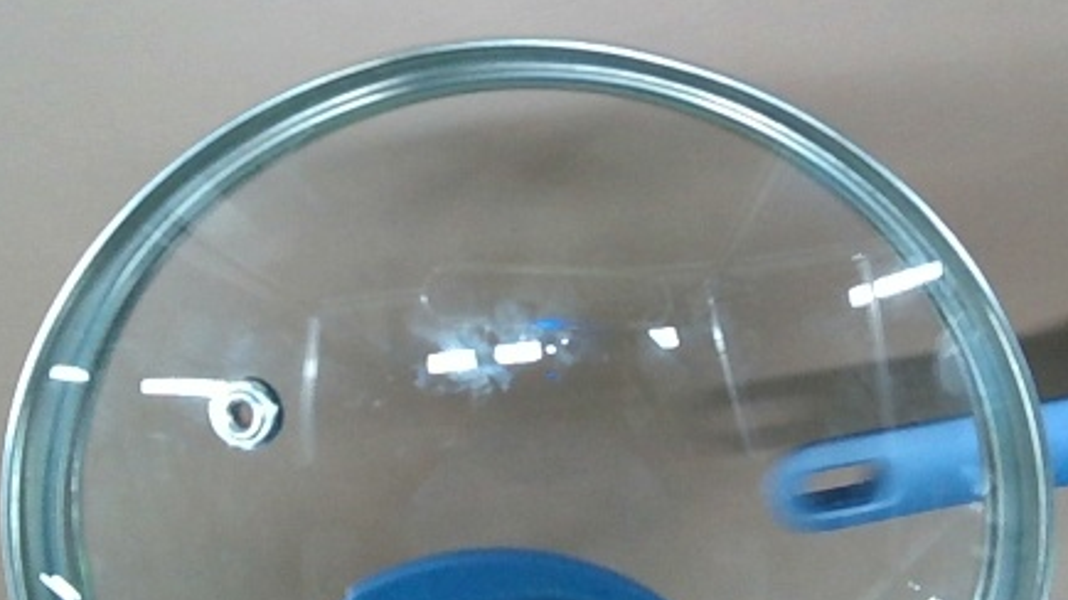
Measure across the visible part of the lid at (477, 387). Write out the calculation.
Physical size: about 18.0 cm
Opposite edges: (24, 375), (1035, 403)
Size in the image = sqrt((1035 - 24)^2 + (403 - 375)^2) = 1011 px
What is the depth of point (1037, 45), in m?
0.343
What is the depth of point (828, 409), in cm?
35.1
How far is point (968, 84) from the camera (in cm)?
34.6
